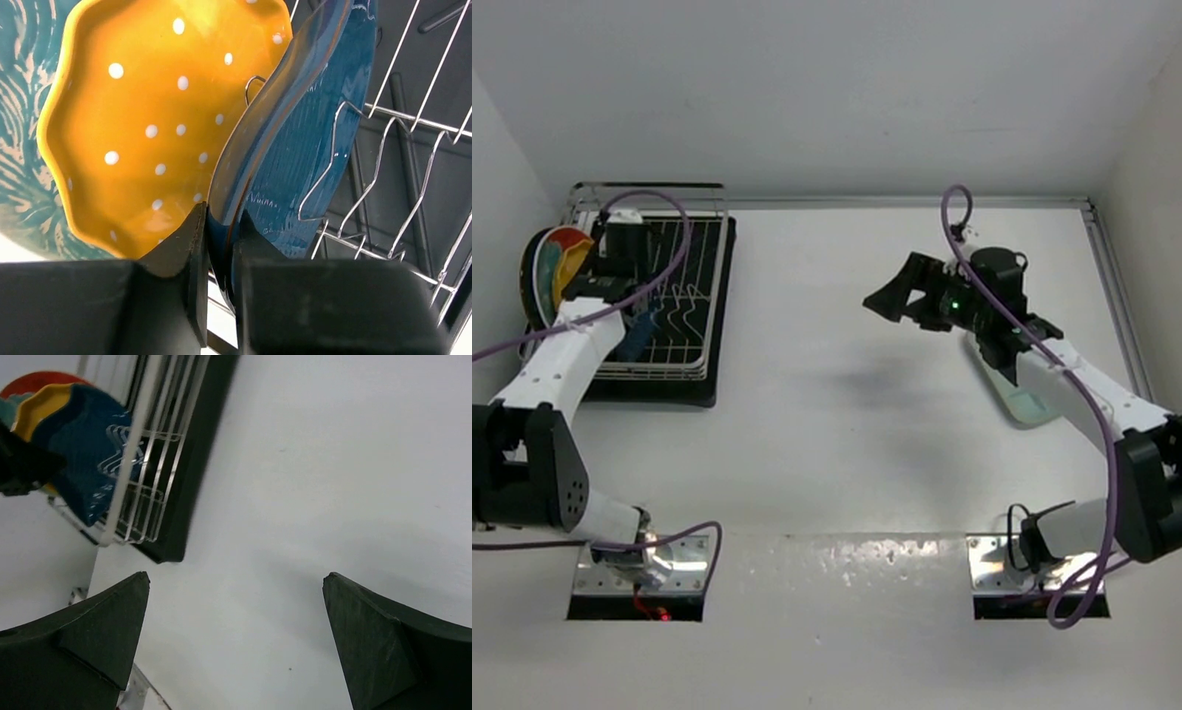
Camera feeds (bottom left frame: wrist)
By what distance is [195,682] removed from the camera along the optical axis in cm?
43.0

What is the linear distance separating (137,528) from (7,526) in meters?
0.436

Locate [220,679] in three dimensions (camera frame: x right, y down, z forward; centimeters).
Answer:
(-2.8, 19.7, 39.8)

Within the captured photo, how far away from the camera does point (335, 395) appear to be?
0.338m

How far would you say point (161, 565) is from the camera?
0.529 m

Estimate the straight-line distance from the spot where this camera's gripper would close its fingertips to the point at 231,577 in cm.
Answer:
26.2

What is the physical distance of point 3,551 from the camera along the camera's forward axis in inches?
26.98

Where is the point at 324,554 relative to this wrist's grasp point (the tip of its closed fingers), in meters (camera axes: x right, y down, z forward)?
(0.095, -0.001, 0.172)

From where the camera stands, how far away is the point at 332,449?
33.2 centimetres

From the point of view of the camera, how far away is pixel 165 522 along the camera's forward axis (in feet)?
1.490

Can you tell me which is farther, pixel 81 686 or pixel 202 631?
pixel 202 631

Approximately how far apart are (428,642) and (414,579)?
0.223 meters

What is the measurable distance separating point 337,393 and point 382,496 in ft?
0.452

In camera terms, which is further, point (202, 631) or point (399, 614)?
point (202, 631)

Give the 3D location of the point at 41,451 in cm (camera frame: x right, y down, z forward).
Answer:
(-28.2, -11.9, 40.3)

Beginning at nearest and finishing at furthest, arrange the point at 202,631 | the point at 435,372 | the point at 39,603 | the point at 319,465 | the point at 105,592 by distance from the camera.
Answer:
the point at 105,592 → the point at 435,372 → the point at 319,465 → the point at 202,631 → the point at 39,603

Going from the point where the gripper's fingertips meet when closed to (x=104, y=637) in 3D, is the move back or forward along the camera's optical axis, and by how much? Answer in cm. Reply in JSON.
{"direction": "back", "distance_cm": 5.0}

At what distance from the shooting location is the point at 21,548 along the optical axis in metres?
0.708

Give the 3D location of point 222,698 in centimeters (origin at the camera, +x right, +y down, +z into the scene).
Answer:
(-2.6, 22.0, 39.1)

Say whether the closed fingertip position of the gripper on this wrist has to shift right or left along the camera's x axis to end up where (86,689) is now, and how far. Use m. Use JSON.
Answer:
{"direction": "left", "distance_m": 0.044}

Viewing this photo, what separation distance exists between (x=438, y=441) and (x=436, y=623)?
0.808 feet

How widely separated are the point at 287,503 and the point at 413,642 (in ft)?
0.977

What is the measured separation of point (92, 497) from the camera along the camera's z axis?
0.469m

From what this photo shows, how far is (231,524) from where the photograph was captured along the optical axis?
422mm

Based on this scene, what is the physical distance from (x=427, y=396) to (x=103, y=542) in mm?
404

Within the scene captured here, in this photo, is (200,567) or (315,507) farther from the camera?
(200,567)

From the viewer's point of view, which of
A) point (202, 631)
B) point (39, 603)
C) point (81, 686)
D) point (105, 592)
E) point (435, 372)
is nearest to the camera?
point (81, 686)
